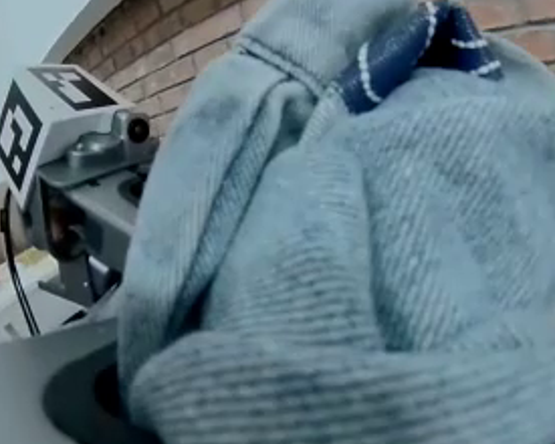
1. Which of point (x=109, y=164) and point (x=95, y=63) is the camera farther from?
point (x=95, y=63)
2. what is distance of point (x=71, y=43) to the camera
I need it in cm.
77.5
3. Which is closer to the camera if you compare point (x=101, y=37) and point (x=463, y=142)?
point (x=463, y=142)
